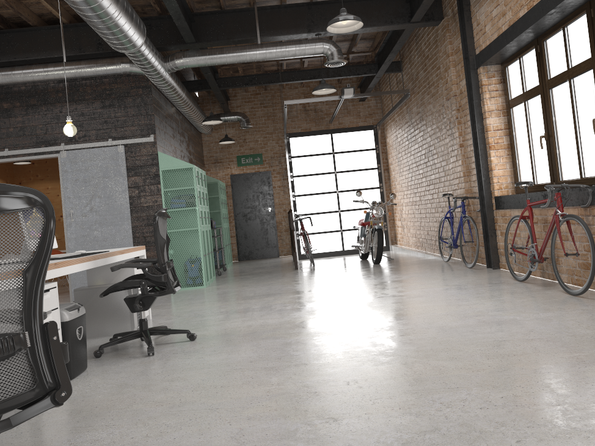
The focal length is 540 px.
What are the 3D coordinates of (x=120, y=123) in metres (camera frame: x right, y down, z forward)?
(-2.65, -1.49, 8.02)

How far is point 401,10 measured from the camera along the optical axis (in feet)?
25.9

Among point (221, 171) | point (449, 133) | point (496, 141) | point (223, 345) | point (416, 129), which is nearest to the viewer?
point (223, 345)

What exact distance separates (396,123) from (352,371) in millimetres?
9303

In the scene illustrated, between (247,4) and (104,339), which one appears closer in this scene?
(104,339)

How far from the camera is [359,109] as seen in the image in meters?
13.2

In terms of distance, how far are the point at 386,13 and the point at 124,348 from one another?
19.8 ft

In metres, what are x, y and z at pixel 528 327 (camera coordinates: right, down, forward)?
(1.57, 0.71, 3.72)

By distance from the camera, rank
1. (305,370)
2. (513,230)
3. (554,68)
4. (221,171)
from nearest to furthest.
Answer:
(305,370), (554,68), (513,230), (221,171)

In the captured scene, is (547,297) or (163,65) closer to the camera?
(547,297)

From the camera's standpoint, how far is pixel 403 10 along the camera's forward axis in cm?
789

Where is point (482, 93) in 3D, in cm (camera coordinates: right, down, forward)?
(234, -164, 680)

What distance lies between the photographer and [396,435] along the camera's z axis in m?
2.19

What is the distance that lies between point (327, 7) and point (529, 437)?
705 centimetres

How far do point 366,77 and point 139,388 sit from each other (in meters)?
10.1

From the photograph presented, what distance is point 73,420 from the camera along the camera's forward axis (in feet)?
9.07

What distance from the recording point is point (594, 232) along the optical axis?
4692mm

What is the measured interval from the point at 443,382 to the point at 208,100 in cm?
1135

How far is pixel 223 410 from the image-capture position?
269 centimetres

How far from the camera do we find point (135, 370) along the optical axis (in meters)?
3.63

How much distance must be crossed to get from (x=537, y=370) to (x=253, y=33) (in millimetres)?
6431

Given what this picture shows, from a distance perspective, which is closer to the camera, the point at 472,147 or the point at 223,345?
the point at 223,345

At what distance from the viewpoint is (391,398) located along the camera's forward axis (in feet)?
8.58
